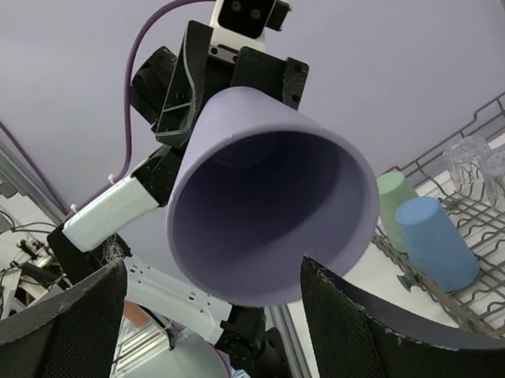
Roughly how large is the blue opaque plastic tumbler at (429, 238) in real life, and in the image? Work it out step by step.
Real size ≈ 14.6 cm
Opposite edges: (406, 202), (462, 288)
Apparent size = √((462 − 406)² + (288 − 202)²) = 103 px
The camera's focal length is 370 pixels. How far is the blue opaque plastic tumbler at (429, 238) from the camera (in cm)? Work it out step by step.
Distance = focal length × real size ÷ apparent size = 370 × 14.6 ÷ 103 = 52.4 cm
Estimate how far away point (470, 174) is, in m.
0.633
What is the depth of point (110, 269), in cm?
13.4
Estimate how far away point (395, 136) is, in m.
0.799
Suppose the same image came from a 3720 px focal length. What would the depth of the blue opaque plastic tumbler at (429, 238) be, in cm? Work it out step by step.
Distance = focal length × real size ÷ apparent size = 3720 × 14.6 ÷ 103 = 527.3 cm
